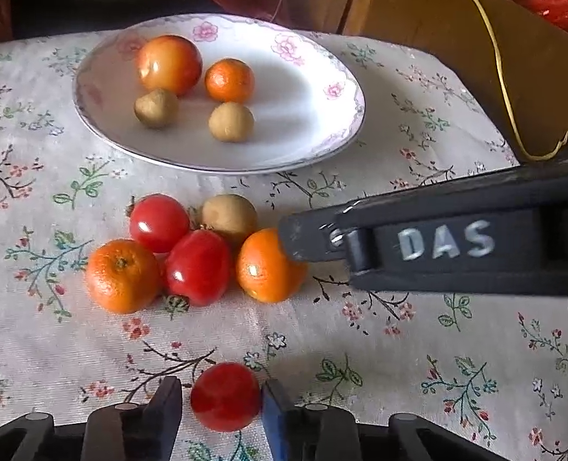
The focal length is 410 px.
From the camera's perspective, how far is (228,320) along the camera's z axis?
0.611ft

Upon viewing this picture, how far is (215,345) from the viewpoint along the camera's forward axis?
178mm

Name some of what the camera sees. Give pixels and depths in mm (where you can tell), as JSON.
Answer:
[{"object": "yellow cable", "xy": [496, 53]}, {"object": "mandarin", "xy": [229, 79], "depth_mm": 249}, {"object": "white floral plate", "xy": [313, 144]}, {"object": "brown fruit", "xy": [228, 215], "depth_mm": 193}, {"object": "large tomato", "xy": [169, 64], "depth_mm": 238}, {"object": "lone red tomato", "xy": [225, 403], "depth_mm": 134}]

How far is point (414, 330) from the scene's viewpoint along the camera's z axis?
205mm

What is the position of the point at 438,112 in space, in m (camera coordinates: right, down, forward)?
(0.135, -0.106, 0.331)

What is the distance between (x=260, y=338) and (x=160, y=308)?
0.160 feet

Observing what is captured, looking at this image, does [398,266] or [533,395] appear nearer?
[398,266]

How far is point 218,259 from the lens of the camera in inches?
7.00

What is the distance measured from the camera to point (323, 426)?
0.295ft

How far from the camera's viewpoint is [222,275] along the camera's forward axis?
0.177 metres

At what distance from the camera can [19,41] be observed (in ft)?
0.975

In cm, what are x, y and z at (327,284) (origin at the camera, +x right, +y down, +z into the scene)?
(2.3, 2.7, 21.0)

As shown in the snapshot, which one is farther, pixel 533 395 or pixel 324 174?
pixel 324 174

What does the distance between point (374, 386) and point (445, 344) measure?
0.169ft

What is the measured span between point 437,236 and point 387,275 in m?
0.020

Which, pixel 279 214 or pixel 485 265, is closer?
pixel 485 265

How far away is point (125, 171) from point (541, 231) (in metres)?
0.212

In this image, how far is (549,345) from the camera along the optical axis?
0.216m
